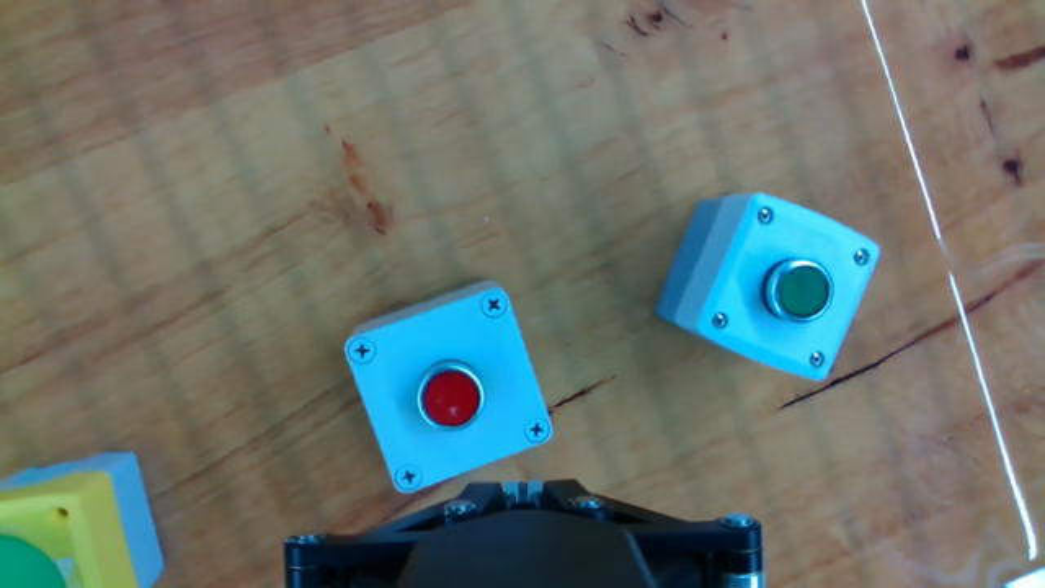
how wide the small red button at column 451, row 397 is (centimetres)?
2.3 cm
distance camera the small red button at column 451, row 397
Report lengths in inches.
12.3 in
